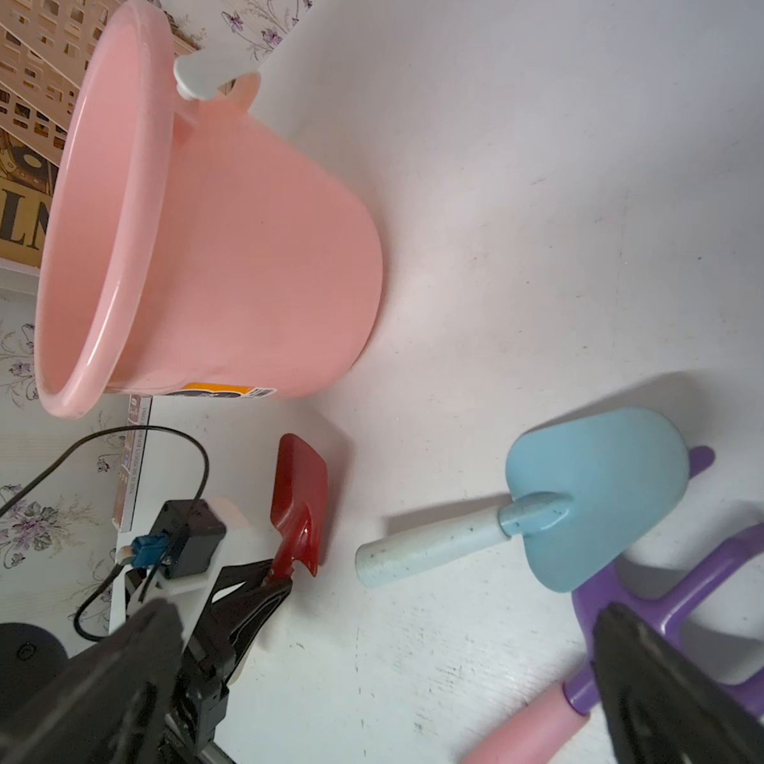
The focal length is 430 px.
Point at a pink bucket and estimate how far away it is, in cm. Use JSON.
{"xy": [213, 253], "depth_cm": 21.5}
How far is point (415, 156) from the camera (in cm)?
32.1
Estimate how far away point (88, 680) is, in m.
0.073
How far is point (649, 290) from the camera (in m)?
0.204
